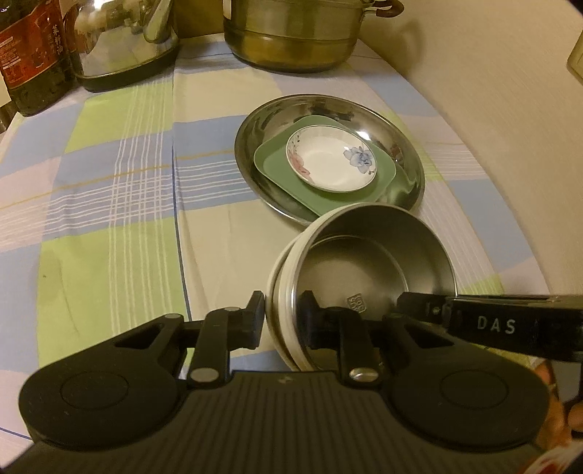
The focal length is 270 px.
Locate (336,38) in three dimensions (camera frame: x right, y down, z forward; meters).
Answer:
(0.086, -0.316, 0.362)

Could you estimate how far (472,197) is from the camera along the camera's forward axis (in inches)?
12.69

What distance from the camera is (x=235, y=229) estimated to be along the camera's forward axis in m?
0.259

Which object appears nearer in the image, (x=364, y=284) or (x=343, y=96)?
(x=364, y=284)

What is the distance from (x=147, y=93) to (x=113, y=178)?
18.8 cm

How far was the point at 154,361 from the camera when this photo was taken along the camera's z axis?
0.201 feet

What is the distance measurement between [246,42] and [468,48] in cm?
39.0

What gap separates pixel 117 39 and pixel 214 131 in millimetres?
267

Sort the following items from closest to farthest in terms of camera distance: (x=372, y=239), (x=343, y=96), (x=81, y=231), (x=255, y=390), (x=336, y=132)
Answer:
(x=255, y=390), (x=372, y=239), (x=81, y=231), (x=336, y=132), (x=343, y=96)

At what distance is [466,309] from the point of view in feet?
0.357

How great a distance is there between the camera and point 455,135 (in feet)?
1.300

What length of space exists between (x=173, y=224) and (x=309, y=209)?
0.138m

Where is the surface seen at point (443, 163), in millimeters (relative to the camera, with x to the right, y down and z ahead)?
(239, -101, 349)

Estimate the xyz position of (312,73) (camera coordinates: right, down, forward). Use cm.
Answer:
(4.9, -28.3, 42.8)

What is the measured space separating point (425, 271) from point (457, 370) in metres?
0.125

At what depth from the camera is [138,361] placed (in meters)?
0.060

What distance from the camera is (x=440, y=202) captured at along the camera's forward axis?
0.309 meters

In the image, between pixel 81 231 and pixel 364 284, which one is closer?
pixel 364 284

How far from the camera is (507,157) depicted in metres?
0.316

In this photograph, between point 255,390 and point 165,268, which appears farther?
point 165,268

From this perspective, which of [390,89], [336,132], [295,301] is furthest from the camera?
[390,89]

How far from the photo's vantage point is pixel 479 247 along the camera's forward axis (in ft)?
0.921

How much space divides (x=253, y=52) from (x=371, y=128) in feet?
0.802
